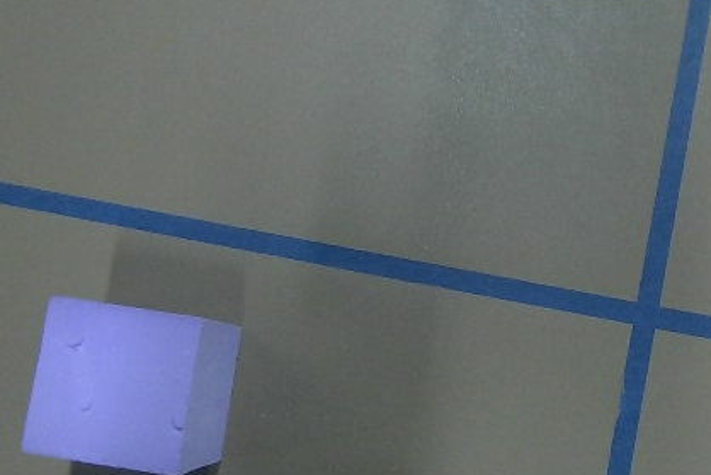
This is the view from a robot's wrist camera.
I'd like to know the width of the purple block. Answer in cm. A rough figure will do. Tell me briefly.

8cm wide.

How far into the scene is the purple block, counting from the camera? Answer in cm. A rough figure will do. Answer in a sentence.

It's about 30cm away.

